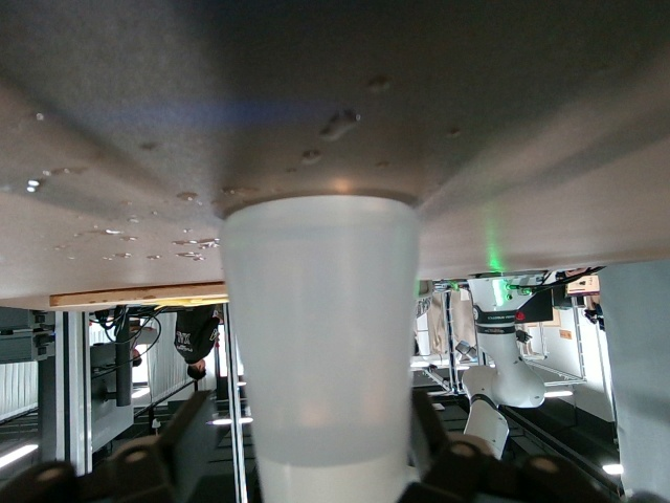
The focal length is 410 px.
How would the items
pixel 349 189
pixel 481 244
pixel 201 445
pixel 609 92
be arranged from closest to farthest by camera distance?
1. pixel 609 92
2. pixel 349 189
3. pixel 201 445
4. pixel 481 244

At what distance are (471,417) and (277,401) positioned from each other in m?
1.203

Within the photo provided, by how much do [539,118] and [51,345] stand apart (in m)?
0.977

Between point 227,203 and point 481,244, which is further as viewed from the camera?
point 481,244

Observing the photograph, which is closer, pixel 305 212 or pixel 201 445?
pixel 305 212

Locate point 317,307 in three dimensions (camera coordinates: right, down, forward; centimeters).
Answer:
(-0.6, 1.5, 11.6)

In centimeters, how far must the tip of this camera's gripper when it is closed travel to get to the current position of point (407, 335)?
5.6

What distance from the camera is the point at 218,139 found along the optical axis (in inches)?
2.89

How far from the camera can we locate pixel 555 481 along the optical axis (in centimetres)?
9.4

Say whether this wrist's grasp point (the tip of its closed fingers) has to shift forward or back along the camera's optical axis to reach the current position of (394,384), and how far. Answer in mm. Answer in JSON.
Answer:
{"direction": "back", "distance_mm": 38}

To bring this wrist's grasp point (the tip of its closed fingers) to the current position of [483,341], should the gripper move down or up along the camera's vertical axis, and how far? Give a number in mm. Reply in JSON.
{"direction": "down", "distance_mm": 210}

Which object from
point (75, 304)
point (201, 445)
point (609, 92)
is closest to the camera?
point (609, 92)

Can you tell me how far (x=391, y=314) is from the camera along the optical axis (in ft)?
0.408

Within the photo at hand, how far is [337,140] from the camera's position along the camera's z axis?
0.078m

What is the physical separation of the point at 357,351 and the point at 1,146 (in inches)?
3.66

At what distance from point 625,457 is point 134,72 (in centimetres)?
246.3

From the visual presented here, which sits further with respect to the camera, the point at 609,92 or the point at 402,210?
the point at 402,210

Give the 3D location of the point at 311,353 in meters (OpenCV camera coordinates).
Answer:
(-0.007, 0.029, 0.117)

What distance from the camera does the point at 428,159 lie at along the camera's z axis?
94 millimetres

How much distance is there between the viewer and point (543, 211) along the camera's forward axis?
17.7cm

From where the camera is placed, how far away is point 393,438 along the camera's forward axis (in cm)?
12.5

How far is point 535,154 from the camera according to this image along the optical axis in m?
0.096

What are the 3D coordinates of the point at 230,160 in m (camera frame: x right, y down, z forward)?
(-0.022, -0.019, 0.084)

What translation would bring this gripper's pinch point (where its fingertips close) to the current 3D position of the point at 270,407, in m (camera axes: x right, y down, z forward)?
(-0.010, -0.013, -0.040)

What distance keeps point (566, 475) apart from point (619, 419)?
7.614ft

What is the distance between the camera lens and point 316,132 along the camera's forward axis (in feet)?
0.241

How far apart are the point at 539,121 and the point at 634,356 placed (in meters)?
2.163
